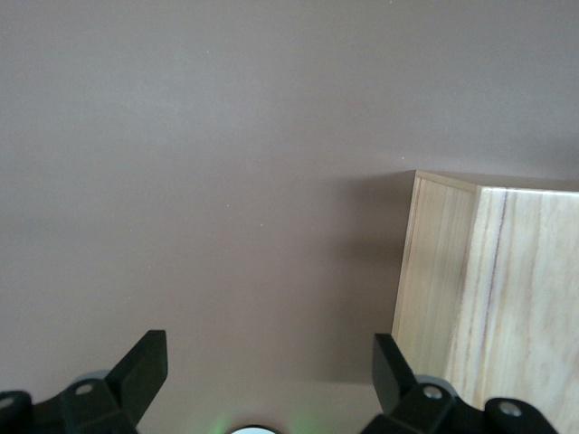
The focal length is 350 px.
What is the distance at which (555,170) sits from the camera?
0.578m

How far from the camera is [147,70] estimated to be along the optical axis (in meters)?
0.547

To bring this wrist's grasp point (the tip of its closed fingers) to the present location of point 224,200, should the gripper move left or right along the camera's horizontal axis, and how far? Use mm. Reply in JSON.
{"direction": "left", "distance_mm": 103}

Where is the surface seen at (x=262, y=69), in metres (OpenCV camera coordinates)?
(-0.046, -0.237, 0.546)

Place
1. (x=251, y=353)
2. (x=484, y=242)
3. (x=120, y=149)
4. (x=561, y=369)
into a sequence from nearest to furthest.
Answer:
(x=484, y=242)
(x=561, y=369)
(x=120, y=149)
(x=251, y=353)

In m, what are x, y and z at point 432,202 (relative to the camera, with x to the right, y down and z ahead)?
(0.205, -0.026, 0.510)

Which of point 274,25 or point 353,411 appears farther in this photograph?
point 353,411

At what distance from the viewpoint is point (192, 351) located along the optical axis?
65.2 centimetres

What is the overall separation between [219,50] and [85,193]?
1.070 ft

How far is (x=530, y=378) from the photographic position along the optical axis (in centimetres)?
42.3

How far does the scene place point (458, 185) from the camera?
0.429 meters

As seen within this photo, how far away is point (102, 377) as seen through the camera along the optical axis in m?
0.121

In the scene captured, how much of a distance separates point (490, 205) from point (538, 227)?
0.062 metres

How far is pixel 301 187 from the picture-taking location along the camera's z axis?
58.5cm

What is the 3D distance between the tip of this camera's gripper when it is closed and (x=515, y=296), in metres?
0.357

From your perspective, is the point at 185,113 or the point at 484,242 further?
the point at 185,113

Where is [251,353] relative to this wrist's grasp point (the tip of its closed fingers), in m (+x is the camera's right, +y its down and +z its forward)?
(-0.067, 0.186, 0.488)

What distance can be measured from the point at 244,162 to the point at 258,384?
0.419m

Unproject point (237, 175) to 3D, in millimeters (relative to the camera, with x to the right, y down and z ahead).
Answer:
(-91, -75, 582)

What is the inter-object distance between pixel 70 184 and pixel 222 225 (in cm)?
26.4

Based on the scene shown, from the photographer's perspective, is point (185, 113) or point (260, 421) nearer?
point (185, 113)

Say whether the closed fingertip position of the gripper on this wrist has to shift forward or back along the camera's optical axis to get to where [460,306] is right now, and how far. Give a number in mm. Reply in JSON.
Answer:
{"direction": "forward", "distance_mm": 238}

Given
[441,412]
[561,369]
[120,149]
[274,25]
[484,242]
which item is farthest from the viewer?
[120,149]

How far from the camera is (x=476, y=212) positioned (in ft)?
1.249

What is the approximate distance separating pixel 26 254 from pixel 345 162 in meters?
0.577

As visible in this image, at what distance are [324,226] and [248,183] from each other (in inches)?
5.81

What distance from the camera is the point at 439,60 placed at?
1.777 ft
